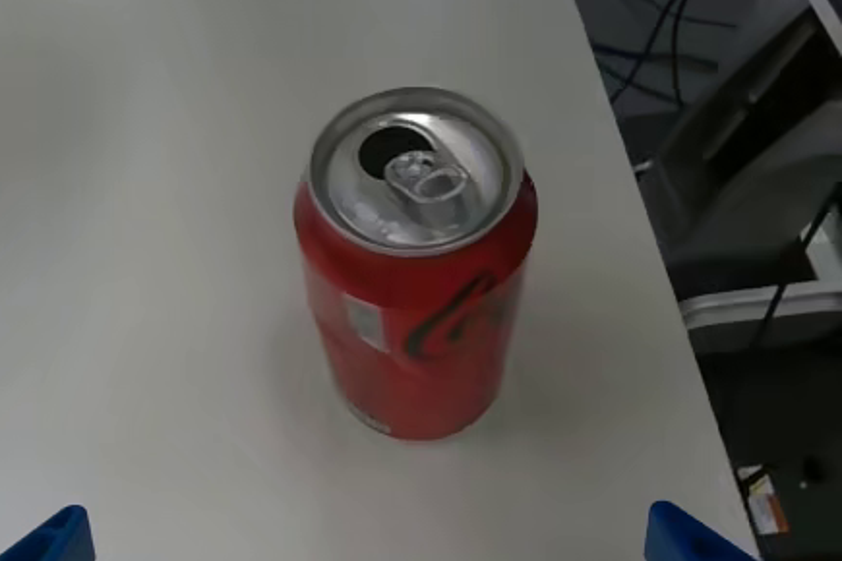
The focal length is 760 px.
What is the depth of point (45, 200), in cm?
35.5
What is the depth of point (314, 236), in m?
0.20
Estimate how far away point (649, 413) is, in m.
0.29
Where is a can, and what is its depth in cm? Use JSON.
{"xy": [415, 242], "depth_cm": 18.5}
